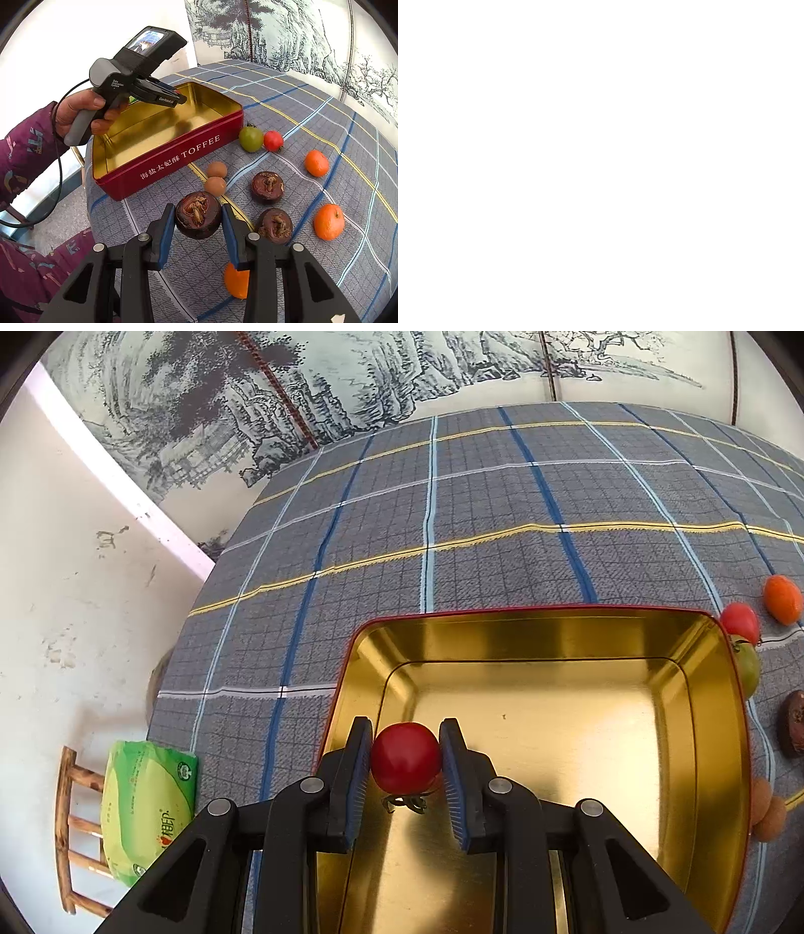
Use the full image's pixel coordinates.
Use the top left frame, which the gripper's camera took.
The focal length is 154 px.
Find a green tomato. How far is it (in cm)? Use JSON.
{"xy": [250, 138], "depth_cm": 19.6}
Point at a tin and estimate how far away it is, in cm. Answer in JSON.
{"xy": [173, 156], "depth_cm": 19.4}
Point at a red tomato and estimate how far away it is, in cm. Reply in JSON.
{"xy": [272, 141], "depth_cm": 19.6}
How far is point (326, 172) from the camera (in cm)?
15.4
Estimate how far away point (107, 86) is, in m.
0.128
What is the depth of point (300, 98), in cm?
31.1
